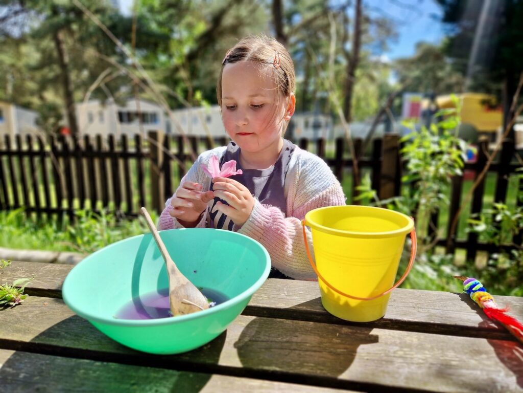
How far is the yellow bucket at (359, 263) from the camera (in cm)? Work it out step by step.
Opposite edges: (359, 205), (359, 322)
Physical span ~ 27.8 cm
Span in the image = 322 - 205 = 117 px
Focal length ~ 350 px
Distance = focal length * physical span / span in the image = 350 * 27.8 / 117 = 83.2 cm
